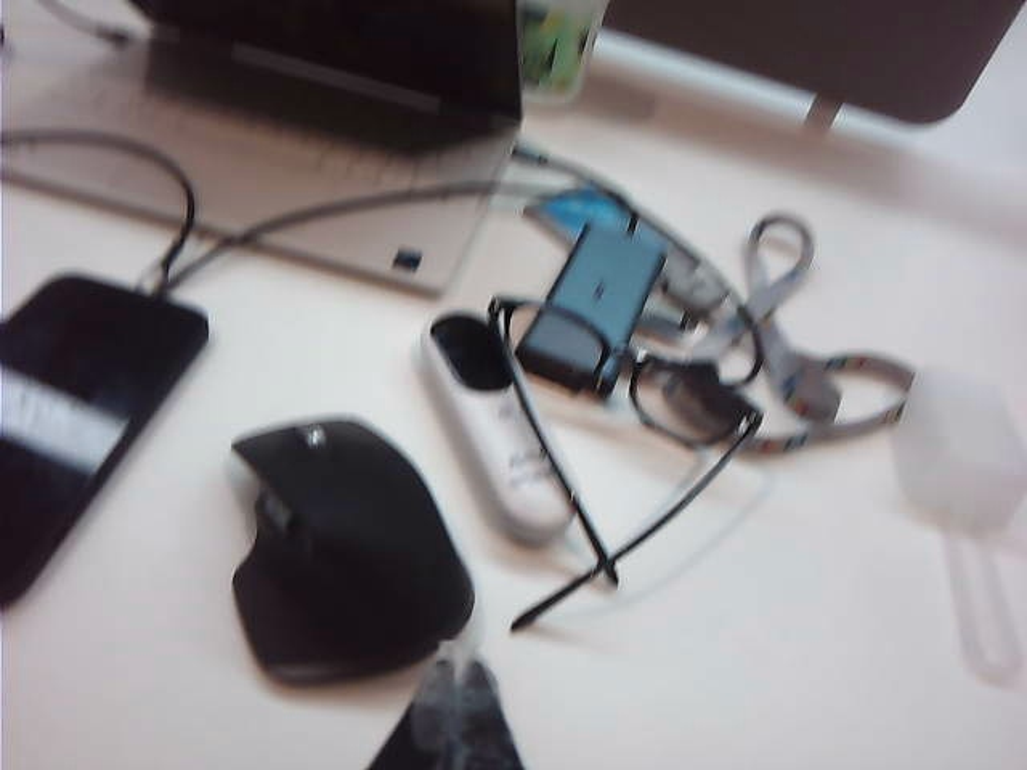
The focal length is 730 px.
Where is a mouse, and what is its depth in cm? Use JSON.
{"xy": [347, 554], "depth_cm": 24.9}
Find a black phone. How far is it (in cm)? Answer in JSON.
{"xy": [73, 419], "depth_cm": 30.7}
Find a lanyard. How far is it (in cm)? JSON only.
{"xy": [801, 371], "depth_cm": 40.4}
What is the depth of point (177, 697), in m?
0.247
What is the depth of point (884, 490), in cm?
36.9
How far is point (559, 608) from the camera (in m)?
0.293
